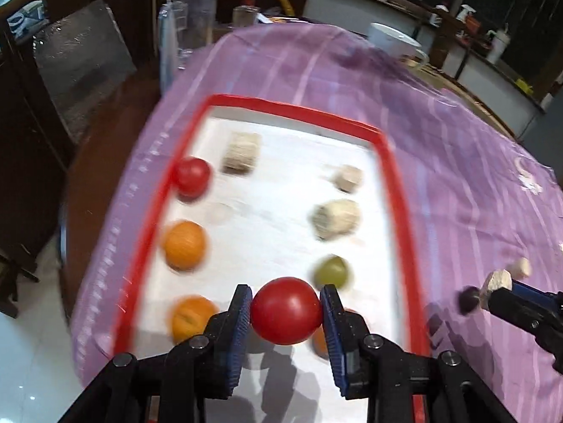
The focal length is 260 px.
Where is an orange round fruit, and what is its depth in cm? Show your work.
Pixel: (185, 241)
Opposite edges: (184, 220), (184, 270)
Size in pixels = 270 - 220 = 50 px
Real size ≈ 3.4 cm
Depth = focal length · real size / size in pixels = 260 · 3.4 / 50 = 17.7 cm
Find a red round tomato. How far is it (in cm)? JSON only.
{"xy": [286, 312], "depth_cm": 10.5}
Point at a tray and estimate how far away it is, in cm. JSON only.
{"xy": [286, 402], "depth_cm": 14.5}
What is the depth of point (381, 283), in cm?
20.6
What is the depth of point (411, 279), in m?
0.189
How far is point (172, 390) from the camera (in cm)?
5.4
